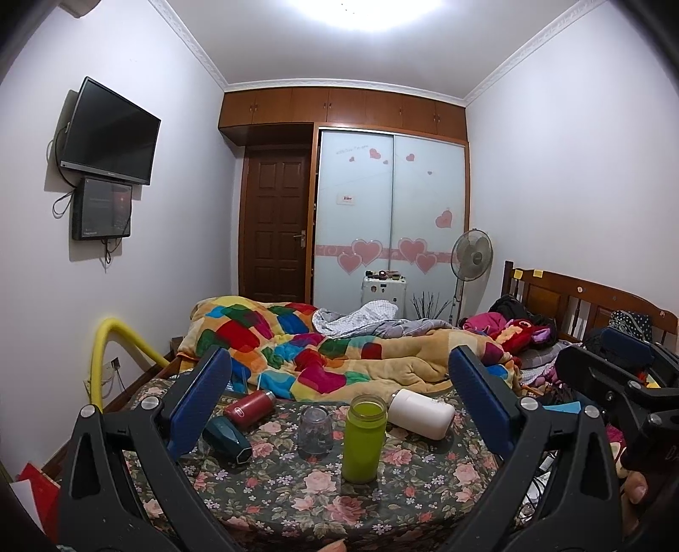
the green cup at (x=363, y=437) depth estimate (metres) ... 0.33
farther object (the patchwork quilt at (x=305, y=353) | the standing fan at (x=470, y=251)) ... standing fan
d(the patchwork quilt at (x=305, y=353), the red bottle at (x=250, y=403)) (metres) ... 0.48
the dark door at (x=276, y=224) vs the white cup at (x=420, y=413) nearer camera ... white cup
